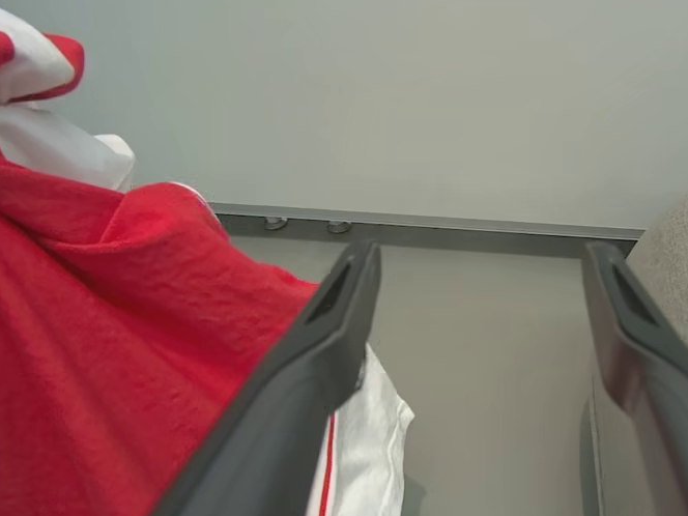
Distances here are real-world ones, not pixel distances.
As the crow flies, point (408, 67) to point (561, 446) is 17.7 in.
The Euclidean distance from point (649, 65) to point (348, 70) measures 13.5 in.
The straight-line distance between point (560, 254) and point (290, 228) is 17.0 in.
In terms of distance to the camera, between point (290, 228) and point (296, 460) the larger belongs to point (290, 228).
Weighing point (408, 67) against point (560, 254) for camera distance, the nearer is point (408, 67).
